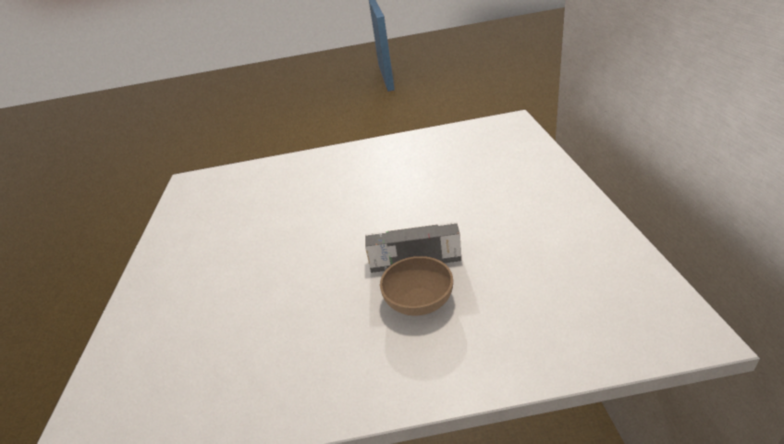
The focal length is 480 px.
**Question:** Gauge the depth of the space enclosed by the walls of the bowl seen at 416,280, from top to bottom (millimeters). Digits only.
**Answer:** 42

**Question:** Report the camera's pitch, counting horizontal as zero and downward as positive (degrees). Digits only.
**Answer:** 36

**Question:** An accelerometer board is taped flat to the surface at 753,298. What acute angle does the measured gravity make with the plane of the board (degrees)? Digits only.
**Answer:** 0

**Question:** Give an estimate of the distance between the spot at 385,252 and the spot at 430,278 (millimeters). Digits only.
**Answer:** 93

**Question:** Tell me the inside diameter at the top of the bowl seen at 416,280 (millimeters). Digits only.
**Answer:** 113

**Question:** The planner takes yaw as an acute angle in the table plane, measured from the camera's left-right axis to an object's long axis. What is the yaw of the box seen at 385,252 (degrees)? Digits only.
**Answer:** 2

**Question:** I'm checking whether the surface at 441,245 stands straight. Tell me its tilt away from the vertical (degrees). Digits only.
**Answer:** 0

